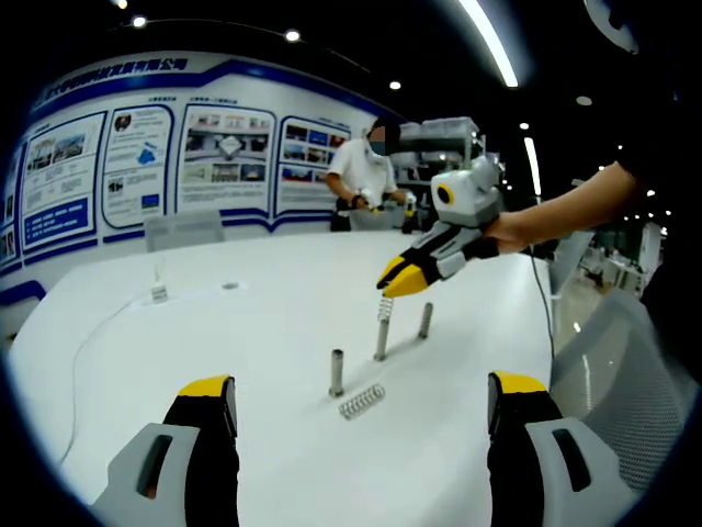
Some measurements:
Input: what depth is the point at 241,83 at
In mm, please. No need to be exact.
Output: 1506 millimetres.
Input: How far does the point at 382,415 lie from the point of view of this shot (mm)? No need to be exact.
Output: 202 millimetres.
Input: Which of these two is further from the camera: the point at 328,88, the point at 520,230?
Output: The point at 328,88.
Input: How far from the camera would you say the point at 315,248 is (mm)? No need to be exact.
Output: 912 millimetres.
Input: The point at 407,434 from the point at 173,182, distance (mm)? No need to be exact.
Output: 2240 millimetres.
